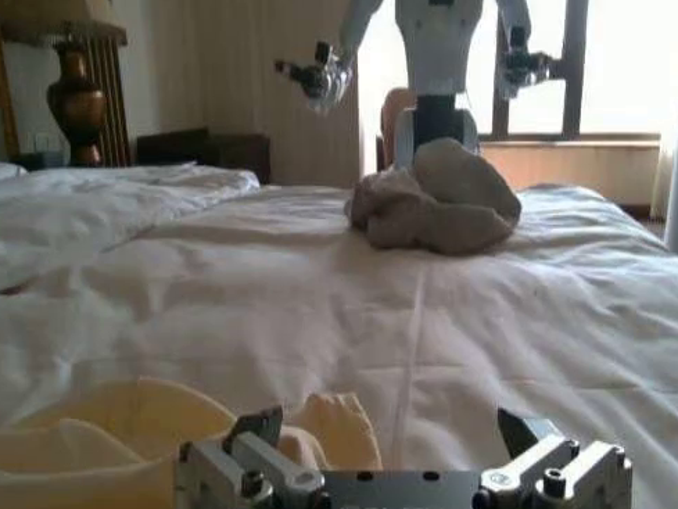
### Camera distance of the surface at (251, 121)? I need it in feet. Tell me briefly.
Maybe 10.6 ft.

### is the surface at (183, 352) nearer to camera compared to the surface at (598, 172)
Yes

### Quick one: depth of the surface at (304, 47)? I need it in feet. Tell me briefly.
I'd estimate 10.2 ft.

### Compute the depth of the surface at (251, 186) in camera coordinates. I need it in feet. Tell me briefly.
I'd say 4.5 ft.

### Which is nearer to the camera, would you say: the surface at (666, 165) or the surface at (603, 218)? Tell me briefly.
The surface at (603, 218) is closest.

